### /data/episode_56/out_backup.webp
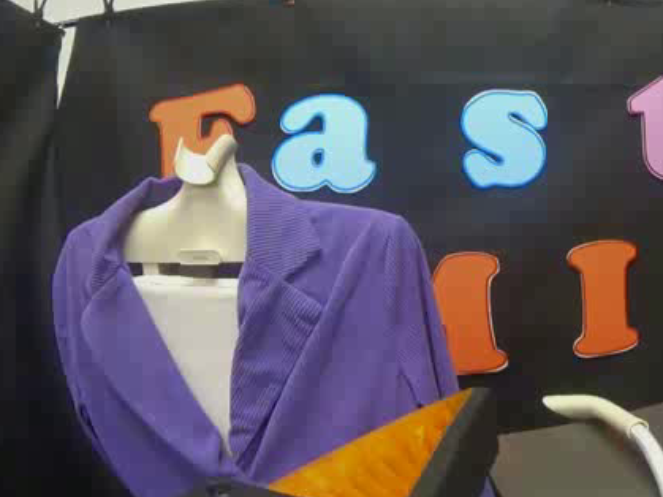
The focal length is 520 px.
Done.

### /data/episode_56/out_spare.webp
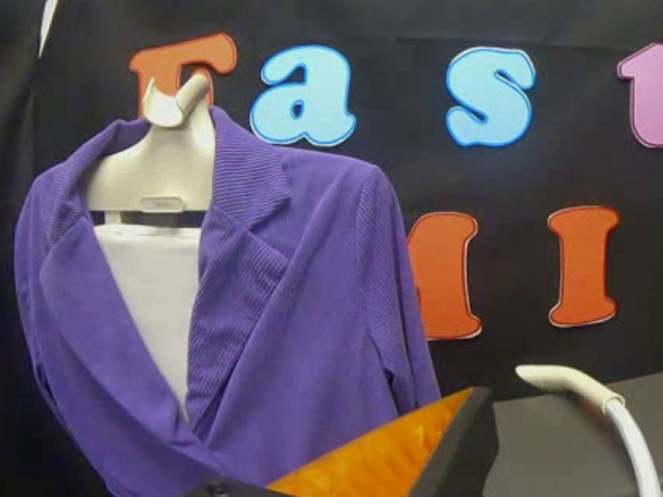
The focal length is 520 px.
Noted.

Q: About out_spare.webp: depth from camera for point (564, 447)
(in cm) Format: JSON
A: {"estimate_cm": 59.0}
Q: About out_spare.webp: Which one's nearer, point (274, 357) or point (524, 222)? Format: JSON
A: {"estimate": "point (274, 357)"}
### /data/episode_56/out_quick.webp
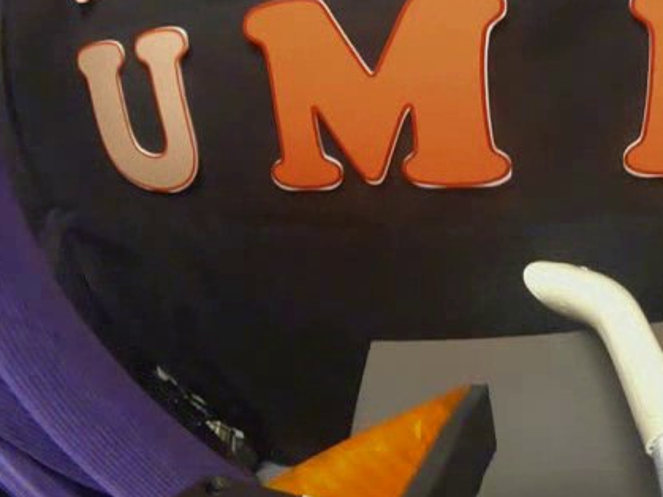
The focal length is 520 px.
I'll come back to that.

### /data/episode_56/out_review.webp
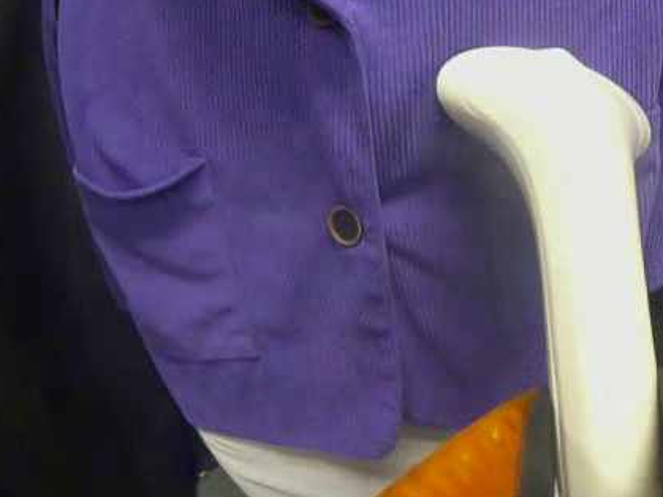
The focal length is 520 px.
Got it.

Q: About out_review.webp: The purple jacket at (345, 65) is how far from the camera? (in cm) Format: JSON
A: {"estimate_cm": 25.1}
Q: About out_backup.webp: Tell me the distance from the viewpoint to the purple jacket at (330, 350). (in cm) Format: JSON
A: {"estimate_cm": 49.1}
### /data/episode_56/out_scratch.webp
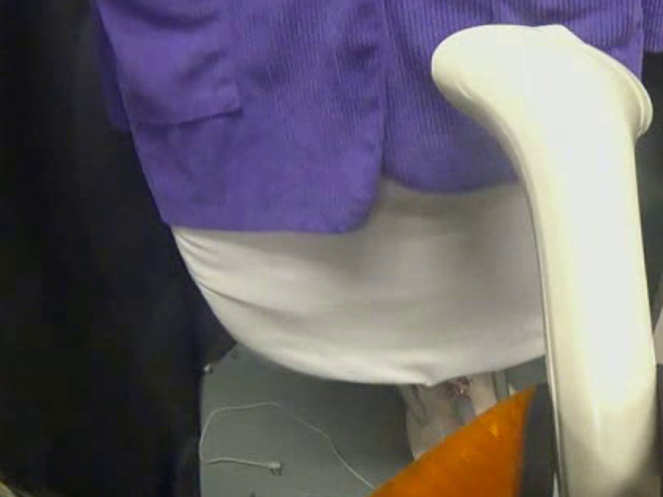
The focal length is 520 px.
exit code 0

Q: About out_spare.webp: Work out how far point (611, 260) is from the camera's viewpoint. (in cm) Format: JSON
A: {"estimate_cm": 105.6}
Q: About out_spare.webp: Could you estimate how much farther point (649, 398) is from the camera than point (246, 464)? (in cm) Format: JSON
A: {"estimate_cm": 19.2}
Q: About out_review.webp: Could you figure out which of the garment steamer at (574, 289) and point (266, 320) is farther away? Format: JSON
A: {"estimate": "point (266, 320)"}
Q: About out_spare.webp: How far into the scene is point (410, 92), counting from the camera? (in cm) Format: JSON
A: {"estimate_cm": 108.0}
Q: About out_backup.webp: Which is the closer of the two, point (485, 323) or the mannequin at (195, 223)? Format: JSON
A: {"estimate": "mannequin at (195, 223)"}
